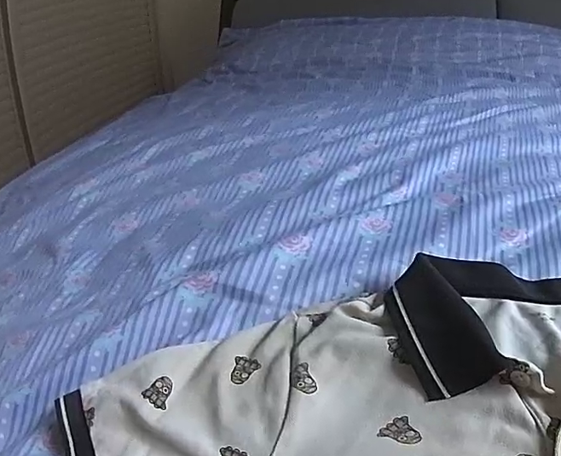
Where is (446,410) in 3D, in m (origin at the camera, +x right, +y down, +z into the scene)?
(0.081, 0.089, 0.237)

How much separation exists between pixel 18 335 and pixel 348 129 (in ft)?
1.459

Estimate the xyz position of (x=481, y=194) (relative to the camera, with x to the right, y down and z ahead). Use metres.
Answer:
(0.165, -0.032, 0.419)

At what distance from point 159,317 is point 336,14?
1544 mm

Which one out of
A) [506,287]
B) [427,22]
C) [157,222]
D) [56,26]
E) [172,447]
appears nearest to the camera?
[172,447]

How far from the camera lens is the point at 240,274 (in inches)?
13.79

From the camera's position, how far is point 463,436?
221 millimetres

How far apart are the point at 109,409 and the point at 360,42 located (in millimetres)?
1236

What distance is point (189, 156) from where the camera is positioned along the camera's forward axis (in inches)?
25.27

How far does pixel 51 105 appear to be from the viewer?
1637mm

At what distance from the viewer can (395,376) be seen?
266 mm

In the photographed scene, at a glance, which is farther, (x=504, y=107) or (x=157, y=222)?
(x=504, y=107)

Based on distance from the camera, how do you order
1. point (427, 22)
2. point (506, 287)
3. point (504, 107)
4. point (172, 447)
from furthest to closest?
point (427, 22) > point (504, 107) > point (506, 287) > point (172, 447)

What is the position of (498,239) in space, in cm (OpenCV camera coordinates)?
(15.8, 0.5, 36.3)

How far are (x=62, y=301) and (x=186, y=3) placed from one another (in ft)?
6.704

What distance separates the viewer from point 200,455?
243mm

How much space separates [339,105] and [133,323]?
0.563m

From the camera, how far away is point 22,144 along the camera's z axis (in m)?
1.521

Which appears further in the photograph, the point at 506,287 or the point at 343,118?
the point at 343,118

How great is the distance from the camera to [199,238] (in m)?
0.448

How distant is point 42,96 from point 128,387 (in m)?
1.591

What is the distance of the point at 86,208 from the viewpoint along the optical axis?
57.6 centimetres

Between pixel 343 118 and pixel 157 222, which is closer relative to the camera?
pixel 157 222
